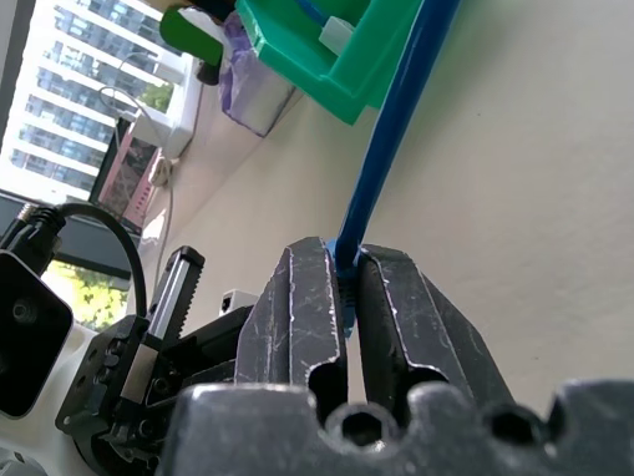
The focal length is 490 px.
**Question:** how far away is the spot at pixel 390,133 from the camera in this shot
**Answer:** 8.0 centimeters

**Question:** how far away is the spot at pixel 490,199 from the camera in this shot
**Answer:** 20.5 centimeters

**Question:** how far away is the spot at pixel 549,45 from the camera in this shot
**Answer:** 20.3 centimeters

